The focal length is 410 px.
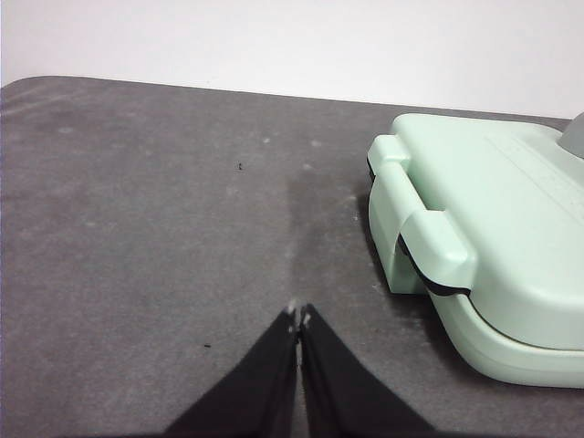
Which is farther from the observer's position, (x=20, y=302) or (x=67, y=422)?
(x=20, y=302)

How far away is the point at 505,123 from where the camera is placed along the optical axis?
39.0cm

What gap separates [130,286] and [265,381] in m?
0.23

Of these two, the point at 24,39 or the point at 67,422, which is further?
the point at 24,39

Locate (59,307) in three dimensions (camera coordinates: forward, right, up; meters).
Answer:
(0.265, -0.152, -0.056)

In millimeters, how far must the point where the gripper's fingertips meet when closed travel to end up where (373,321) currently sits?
172

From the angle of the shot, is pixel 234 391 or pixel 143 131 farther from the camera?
pixel 143 131

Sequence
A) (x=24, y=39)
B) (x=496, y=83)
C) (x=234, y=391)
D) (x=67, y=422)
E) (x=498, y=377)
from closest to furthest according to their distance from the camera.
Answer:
(x=234, y=391), (x=67, y=422), (x=498, y=377), (x=24, y=39), (x=496, y=83)

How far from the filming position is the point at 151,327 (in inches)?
10.21

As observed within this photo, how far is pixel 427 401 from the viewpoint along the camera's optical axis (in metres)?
0.24

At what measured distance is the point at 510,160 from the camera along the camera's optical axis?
0.32 m

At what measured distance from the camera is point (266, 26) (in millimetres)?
632

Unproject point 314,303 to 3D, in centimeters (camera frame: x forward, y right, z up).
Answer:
(29.2, 1.1, -5.9)

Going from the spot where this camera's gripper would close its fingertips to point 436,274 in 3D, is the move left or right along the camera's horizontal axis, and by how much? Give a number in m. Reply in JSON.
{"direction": "right", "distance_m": 0.075}

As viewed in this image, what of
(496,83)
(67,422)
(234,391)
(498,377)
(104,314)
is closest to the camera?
(234,391)

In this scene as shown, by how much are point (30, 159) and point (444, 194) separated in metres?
0.40

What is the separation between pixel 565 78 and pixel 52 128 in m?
0.79

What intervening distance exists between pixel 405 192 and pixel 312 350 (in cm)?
21.4

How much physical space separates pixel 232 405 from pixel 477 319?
179mm

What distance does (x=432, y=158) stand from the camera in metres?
0.31

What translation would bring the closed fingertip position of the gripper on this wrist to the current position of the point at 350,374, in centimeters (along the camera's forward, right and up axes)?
(-4.1, 0.9, -0.1)

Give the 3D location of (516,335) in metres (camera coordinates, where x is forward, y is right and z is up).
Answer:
(0.203, 0.106, -0.057)

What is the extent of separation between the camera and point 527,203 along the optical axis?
0.849ft

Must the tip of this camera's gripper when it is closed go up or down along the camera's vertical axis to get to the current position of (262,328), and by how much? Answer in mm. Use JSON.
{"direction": "down", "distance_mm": 41}

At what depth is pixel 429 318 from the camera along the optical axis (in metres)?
0.29

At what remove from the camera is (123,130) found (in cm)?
50.2

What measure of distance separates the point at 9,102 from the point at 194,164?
0.30m
